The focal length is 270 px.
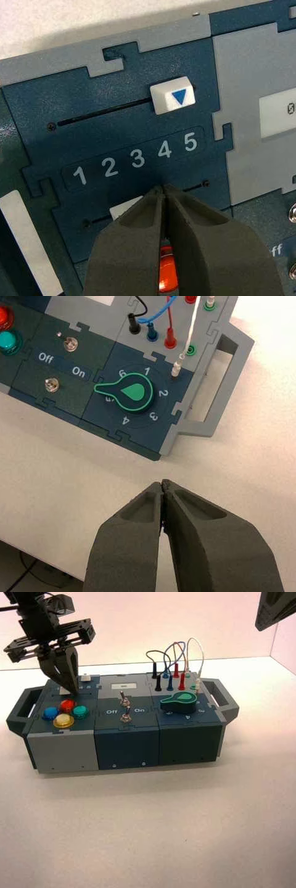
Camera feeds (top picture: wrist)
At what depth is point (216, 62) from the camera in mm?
135

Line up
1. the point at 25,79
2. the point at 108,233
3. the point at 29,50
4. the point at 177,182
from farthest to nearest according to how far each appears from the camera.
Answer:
the point at 29,50 > the point at 177,182 > the point at 25,79 > the point at 108,233

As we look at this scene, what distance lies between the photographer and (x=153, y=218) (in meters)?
0.10

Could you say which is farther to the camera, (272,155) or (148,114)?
(272,155)

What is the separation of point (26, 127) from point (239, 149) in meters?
0.11

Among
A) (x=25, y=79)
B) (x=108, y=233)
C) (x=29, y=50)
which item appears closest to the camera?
(x=108, y=233)

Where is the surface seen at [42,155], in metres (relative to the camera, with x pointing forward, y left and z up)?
(0.125, 0.050, -0.003)

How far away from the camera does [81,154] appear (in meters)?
0.13

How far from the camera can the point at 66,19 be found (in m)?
0.19

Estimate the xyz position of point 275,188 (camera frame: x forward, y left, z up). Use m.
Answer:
(0.171, -0.082, -0.026)

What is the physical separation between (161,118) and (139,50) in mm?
34

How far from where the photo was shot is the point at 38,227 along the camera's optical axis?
13.5 cm

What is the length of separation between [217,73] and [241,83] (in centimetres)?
1.5

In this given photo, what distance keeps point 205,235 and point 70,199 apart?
7.9cm

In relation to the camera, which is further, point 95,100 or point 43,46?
point 43,46

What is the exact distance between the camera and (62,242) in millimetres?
141

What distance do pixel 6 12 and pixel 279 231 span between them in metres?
0.24

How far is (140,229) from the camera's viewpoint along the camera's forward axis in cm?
8.5

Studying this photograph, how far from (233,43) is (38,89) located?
9.6 cm

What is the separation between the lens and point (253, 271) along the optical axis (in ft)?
0.23

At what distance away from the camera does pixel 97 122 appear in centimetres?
12.7

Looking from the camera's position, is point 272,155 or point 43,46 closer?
point 272,155

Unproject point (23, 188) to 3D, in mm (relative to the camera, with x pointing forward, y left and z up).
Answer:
(127, 60, -19)
